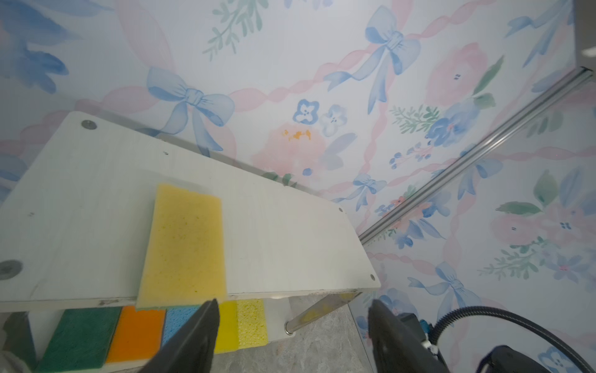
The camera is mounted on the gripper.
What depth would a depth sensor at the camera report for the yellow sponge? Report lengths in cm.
20.8 cm
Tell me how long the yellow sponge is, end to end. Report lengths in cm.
11.7 cm
